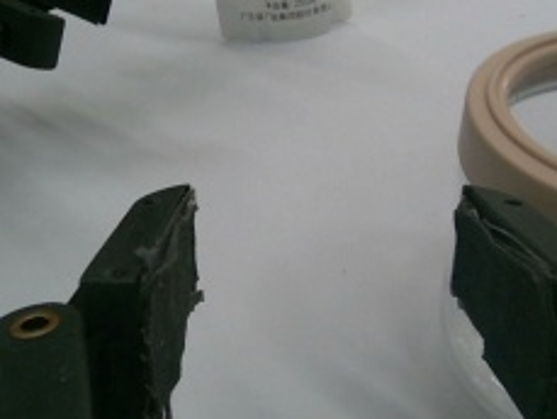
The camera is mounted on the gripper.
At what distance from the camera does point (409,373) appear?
~17.8 centimeters
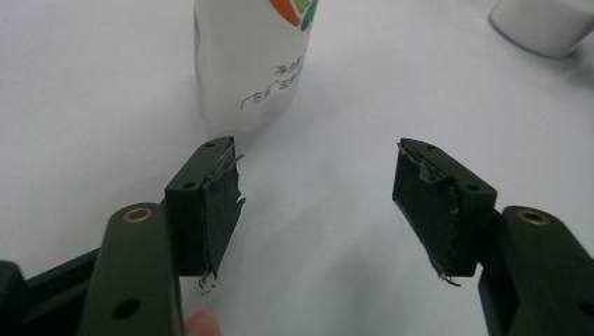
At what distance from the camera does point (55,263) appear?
~9.7 centimeters
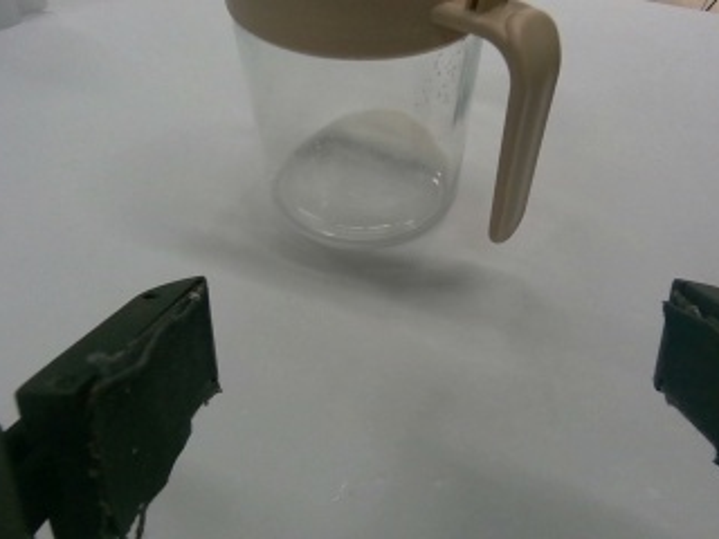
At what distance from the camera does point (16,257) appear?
~18.8 centimeters
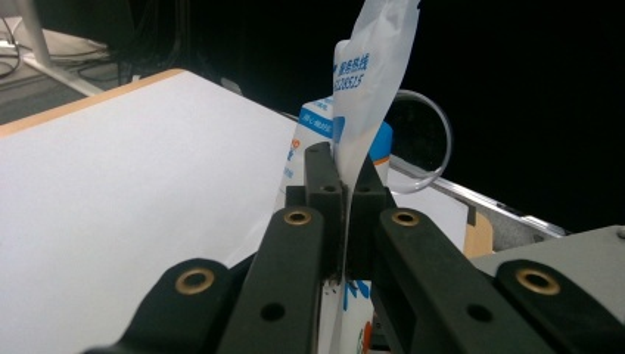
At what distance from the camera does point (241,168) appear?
~40.0 centimeters
